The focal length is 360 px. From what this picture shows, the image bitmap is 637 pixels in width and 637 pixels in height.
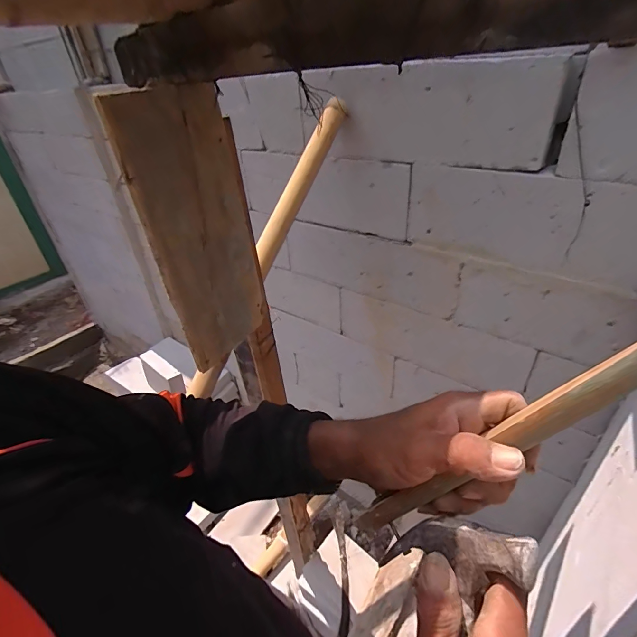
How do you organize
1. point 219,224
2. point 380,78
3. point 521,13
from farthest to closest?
point 380,78 > point 219,224 > point 521,13

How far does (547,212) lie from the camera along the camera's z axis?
0.747 metres

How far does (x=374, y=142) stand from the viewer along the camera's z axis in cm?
89.1

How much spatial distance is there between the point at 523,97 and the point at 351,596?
1555 millimetres

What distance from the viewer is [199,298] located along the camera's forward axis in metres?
0.603

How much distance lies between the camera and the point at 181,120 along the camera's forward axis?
47.6 centimetres

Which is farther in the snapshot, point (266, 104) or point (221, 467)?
point (266, 104)

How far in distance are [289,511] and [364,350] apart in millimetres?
597

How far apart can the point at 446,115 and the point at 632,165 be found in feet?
1.137

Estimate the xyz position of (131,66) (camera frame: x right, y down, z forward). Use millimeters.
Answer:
(-260, -351, 506)

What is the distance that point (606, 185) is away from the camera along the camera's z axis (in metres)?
0.661

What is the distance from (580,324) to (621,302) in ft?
0.315

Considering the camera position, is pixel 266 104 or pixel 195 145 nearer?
pixel 195 145

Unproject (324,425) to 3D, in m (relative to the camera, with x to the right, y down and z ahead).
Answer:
(0.005, 0.089, 0.302)

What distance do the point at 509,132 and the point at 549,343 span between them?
50.0 cm

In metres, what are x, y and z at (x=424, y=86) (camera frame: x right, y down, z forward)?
(0.218, -0.477, 0.747)

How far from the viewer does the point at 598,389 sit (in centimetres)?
19.2

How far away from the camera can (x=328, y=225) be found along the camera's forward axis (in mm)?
1106

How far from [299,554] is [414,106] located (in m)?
1.555

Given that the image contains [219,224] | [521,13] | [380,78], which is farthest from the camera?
[380,78]

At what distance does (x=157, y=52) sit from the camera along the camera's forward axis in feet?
1.549

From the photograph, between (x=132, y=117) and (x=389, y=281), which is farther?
(x=389, y=281)

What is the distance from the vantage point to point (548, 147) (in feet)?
2.280
